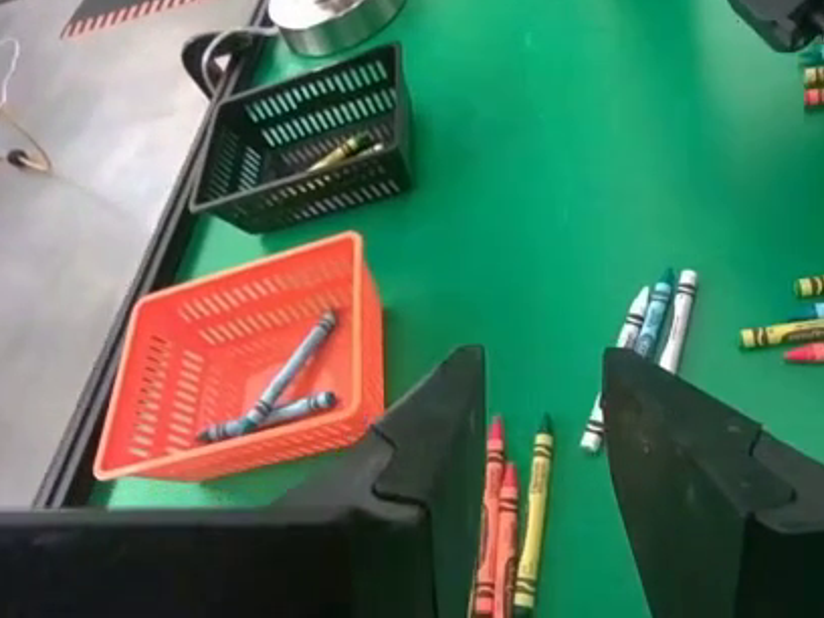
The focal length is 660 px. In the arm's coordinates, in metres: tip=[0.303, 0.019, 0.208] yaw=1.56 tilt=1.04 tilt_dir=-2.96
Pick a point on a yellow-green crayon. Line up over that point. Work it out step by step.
Yellow-green crayon: at (536, 518)
Where the gripper would land: (672, 608)
Offset right in the image ≈ -0.054 m
Offset up in the image ≈ 0.039 m
Image right, in the arm's axes = (cos(yaw), sin(yaw)) = (cos(1.56), sin(1.56)) = (0.011, 1.000)
Image up, in the arm's axes = (-sin(yaw), cos(yaw)) = (-1.000, 0.011)
Move = offset right × image right + offset up × image up = -0.054 × (0.011, 1.000) + 0.039 × (-1.000, 0.011) = (-0.040, -0.054) m
Goal = tip + move = (0.303, 0.019) + (-0.040, -0.054) = (0.263, -0.035) m
Distance to move = √((-0.040)² + (-0.054)²) = 0.067 m
Lined up before moving (within 0.02 m)? 0.067 ≥ 0.02, so no
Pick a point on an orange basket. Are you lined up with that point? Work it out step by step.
Orange basket: at (166, 346)
Where the gripper would land: (672, 608)
Offset right in the image ≈ -0.275 m
Offset up in the image ≈ 0.153 m
Image right, in the arm's axes = (cos(yaw), sin(yaw)) = (cos(1.56), sin(1.56)) = (0.011, 1.000)
Image up, in the arm's axes = (-sin(yaw), cos(yaw)) = (-1.000, 0.011)
Move = offset right × image right + offset up × image up = -0.275 × (0.011, 1.000) + 0.153 × (-1.000, 0.011) = (-0.156, -0.273) m
Goal = tip + move = (0.303, 0.019) + (-0.156, -0.273) = (0.147, -0.254) m
Distance to move = √((-0.156)² + (-0.273)²) = 0.314 m
Lined up (within 0.02 m)? 0.314 ≥ 0.02, so no
